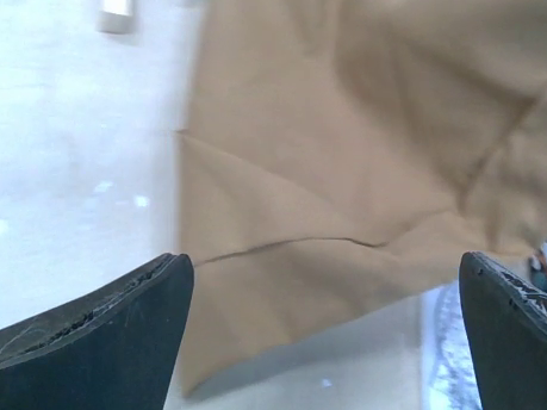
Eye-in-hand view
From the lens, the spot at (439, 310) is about 0.392 m away.
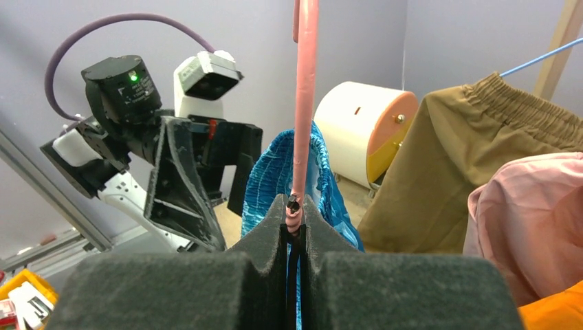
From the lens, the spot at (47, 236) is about 0.930 m away.
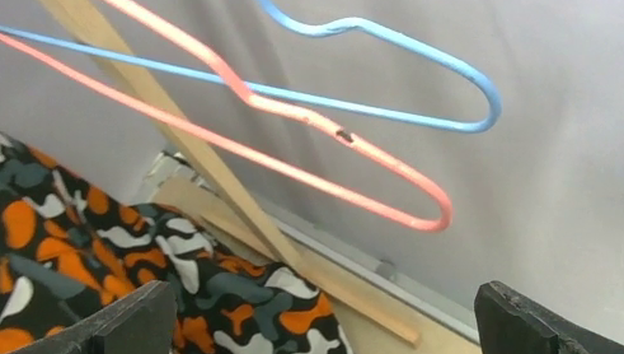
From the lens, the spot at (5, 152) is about 0.391 m away.
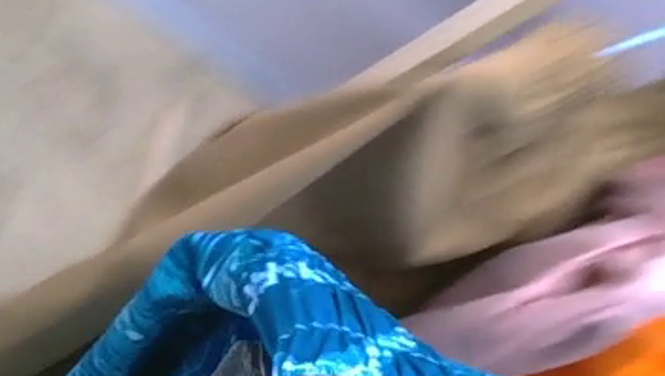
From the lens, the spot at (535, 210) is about 0.443 m away.
